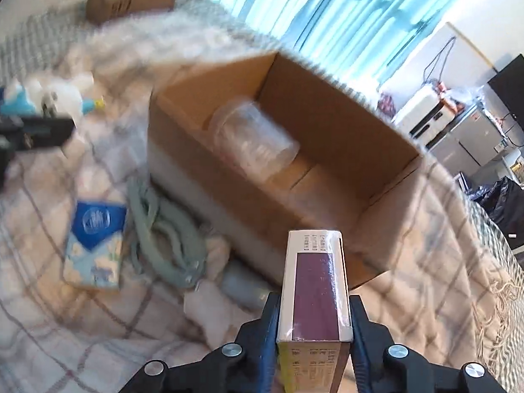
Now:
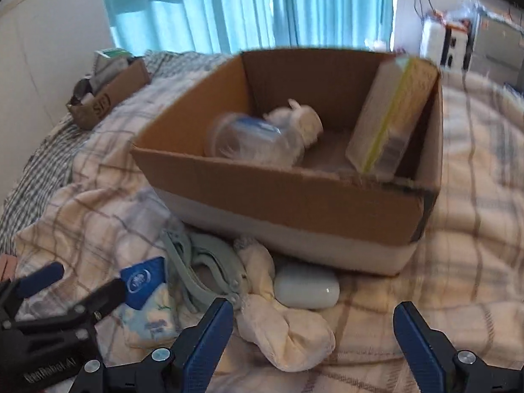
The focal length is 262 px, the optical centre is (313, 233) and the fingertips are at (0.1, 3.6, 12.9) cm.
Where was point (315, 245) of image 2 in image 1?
[266, 257]
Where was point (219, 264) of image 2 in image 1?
[181, 239]
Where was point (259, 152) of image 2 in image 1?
[250, 150]
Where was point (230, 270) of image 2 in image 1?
[193, 251]
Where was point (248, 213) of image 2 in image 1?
[222, 205]
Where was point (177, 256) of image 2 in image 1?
[141, 213]
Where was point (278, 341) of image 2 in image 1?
[219, 329]
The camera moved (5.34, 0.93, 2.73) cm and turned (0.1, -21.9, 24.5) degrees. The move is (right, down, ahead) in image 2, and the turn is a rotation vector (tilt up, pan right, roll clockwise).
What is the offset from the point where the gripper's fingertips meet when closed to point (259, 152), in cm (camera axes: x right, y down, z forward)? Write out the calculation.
In image 1: (250, 150)
Lens distortion: small
Without the rotation = (250, 150) rotated by (-0.1, 21.9, -24.5) degrees = (321, 165)
Parallax in x = 321 − 259 = 62 px
Pixels from centre = 321 − 313 = 8 px
Depth = (focal length × move right − pixels from centre × move ahead) ÷ parallax = (262 × 5.34 − 8 × 2.73) ÷ 62 = (1399.08 − 21.84) ÷ 62 = 1377.24 ÷ 62 = 22.2 cm
Right of the camera ≈ -4.8 cm
Down from the camera ≈ -7.3 cm
From the fingertips = (right, down, depth) − fingertips = (-4.8, -7.3, 22.2) − (0.1, 3.6, 12.9) = (-4.9, -10.9, 9.3) cm
Between the fingers? no
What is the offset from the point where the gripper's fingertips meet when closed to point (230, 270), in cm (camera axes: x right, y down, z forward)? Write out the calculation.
In image 1: (193, 251)
Lens distortion: small
Without the rotation = (193, 251) rotated by (-0.1, 21.9, -24.5) degrees = (314, 274)
Parallax in x = 314 − 230 = 84 px
Pixels from centre = 314 − 313 = 1 px
Depth = (focal length × move right − pixels from centre × move ahead) ÷ parallax = (262 × 5.34 − 1 × 2.73) ÷ 84 = (1399.08 − 2.73) ÷ 84 = 1396.35 ÷ 84 = 16.6 cm
Right of the camera ≈ -5.6 cm
Down from the camera ≈ 2.4 cm
From the fingertips = (right, down, depth) − fingertips = (-5.6, 2.4, 16.6) − (0.1, 3.6, 12.9) = (-5.7, -1.2, 3.7) cm
Between the fingers? no
